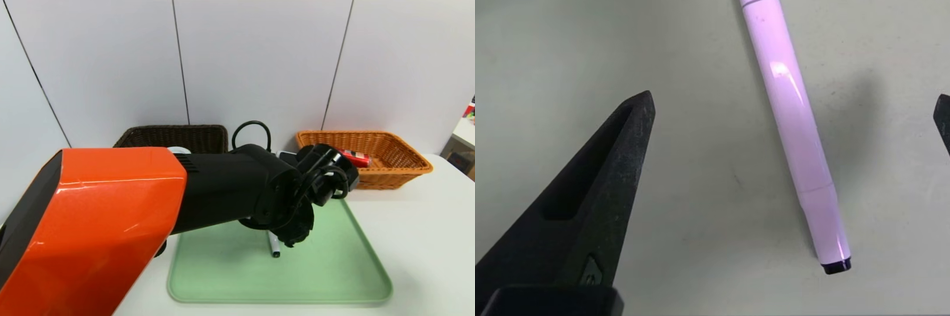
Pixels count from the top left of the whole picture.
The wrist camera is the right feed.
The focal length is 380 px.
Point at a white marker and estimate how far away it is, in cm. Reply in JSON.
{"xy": [778, 78], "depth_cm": 15.8}
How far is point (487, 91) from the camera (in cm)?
18.0
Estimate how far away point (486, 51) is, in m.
0.179
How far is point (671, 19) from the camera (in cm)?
17.3
